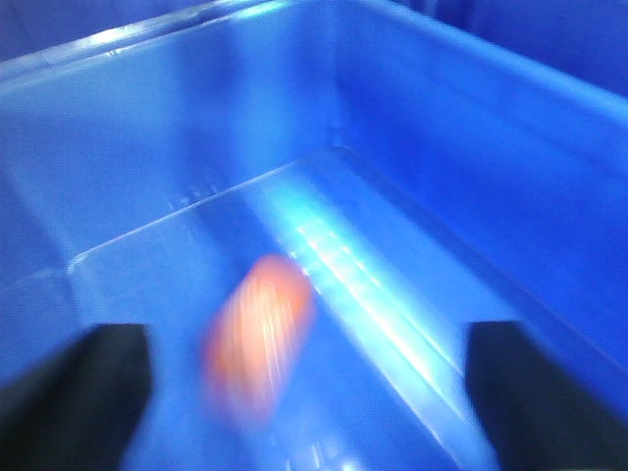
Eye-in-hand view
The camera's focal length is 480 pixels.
Depth to point column 235, row 95, please. (in mm) A rough figure will do. Answer in a sentence.
The distance between the lens and point column 235, row 95 is 408 mm.

How far does point column 526, row 305 lie from the point of view of this shot, in mm? A rough figure will do. Answer in a sentence.
The distance between the lens and point column 526, row 305 is 335 mm.

How far is point column 449, row 162 from me, looking through this camera, in mm? A rough figure will do. Answer in a sentence.
Measured from the camera, point column 449, row 162 is 355 mm away.

Guess how far point column 200, row 204 is from the lens. (in mm) A rough figure will do. Answer in a sentence.
In this image, the depth of point column 200, row 204 is roughly 436 mm.

How far away from the viewer does point column 494, row 109 sit, in mm? A rough figure will do. Answer in a sentence.
Measured from the camera, point column 494, row 109 is 300 mm away.

Where along the depth axis is point column 204, row 159, counting from the camera, in mm? A rough figure will do. Answer in a sentence.
Measured from the camera, point column 204, row 159 is 424 mm away.

distance camera point column 387, row 440
(in mm) A rough figure will do. Answer in a sentence.
Looking through the camera, point column 387, row 440 is about 292 mm away.

